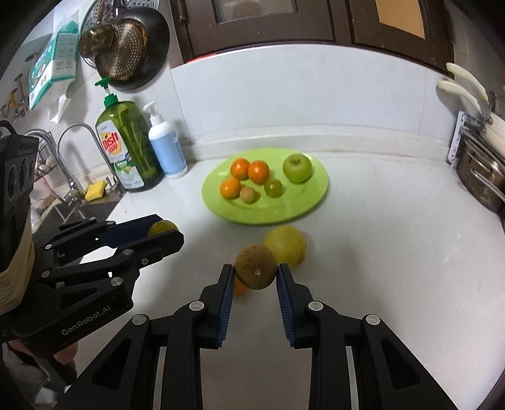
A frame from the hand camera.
Input: In the image, going from the soap bottle at pixel (163, 138) to the yellow fruit at pixel (286, 242), is the direction up or down?
A: down
B: up
Output: A
Input: which way does the brown rough-skinned fruit at pixel (255, 264) need to move to get to the green bottle at pixel (121, 125)? left or right?
A: right
B: left
Output: B
Input: Locate the brown rough-skinned fruit at pixel (255, 264) first; is the soap bottle at pixel (163, 138) on its left or right side in the image?
A: left
B: right
Output: A
Input: The brown rough-skinned fruit at pixel (255, 264) is the target. Does the green bottle at pixel (121, 125) need to go farther from the camera or closer to it to reach it? Pick one.
A: farther
B: closer
Output: B
Input: The yellow fruit at pixel (286, 242) is where the soap bottle at pixel (163, 138) has to end up. Which way does it move, left or right?
A: left
B: right
Output: B
Input: The green bottle at pixel (121, 125) remains still. In the picture, must the brown rough-skinned fruit at pixel (255, 264) travel down or up to get to it?
A: up
B: down
Output: A
Input: if the fingers only open to 2 inches, is the brown rough-skinned fruit at pixel (255, 264) too wide for them?
A: No
B: Yes
Output: A
